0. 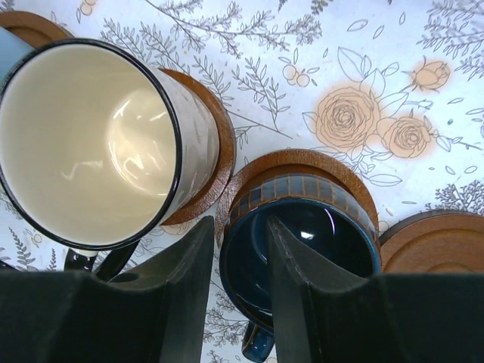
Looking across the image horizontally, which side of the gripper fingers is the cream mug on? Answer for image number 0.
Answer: left
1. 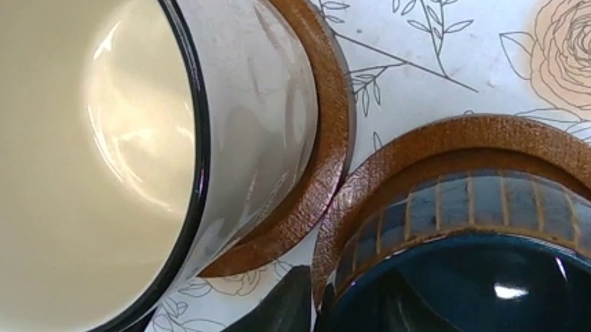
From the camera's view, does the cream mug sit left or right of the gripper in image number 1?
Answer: left
